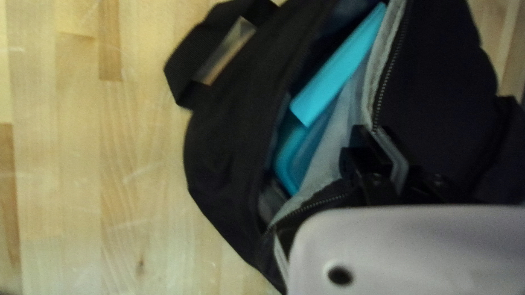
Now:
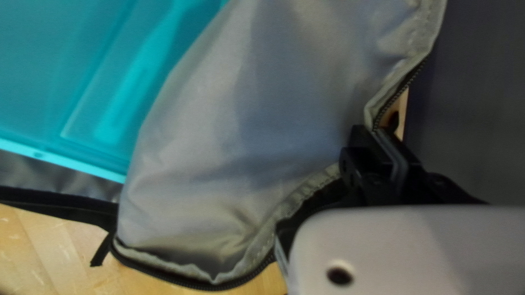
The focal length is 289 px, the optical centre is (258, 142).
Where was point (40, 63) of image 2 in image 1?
hidden
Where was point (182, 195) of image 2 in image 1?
hidden
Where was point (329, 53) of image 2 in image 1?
out of view
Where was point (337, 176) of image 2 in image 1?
moved
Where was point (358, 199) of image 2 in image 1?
on the gripper
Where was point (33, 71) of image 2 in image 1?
hidden
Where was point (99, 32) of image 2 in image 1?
hidden
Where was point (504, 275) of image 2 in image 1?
on the gripper
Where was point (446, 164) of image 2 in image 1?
out of view
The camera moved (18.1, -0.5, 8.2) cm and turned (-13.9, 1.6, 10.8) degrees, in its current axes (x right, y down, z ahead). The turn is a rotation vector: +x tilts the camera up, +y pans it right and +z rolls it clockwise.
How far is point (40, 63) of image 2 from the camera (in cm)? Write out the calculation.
In image 1: hidden, so can't triangulate
Depth ≈ 15.5 cm
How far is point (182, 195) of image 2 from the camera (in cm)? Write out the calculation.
In image 1: hidden, so can't triangulate
Depth ≈ 16.4 cm
